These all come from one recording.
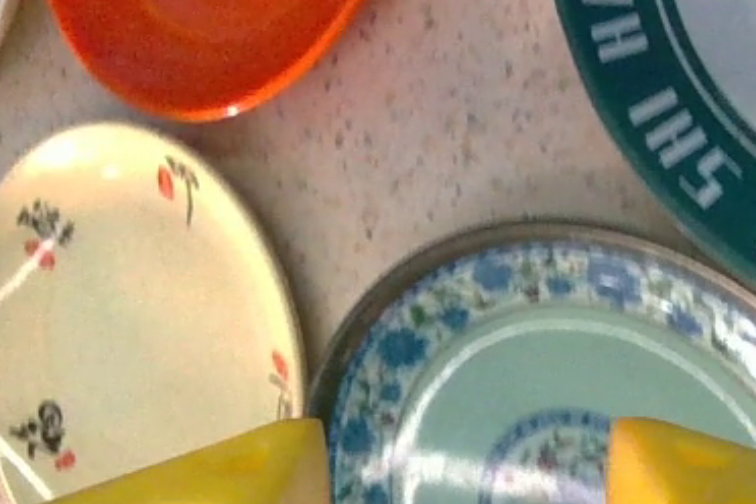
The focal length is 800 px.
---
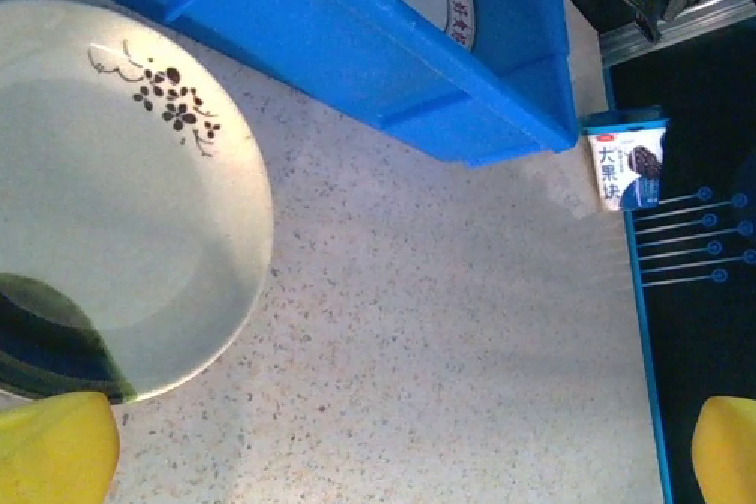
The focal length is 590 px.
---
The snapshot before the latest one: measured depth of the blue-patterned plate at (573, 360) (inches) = 7.4
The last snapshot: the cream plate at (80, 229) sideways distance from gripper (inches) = 4.9 to the left
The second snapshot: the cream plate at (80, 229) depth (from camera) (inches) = 8.7
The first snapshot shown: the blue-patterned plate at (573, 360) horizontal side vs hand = right
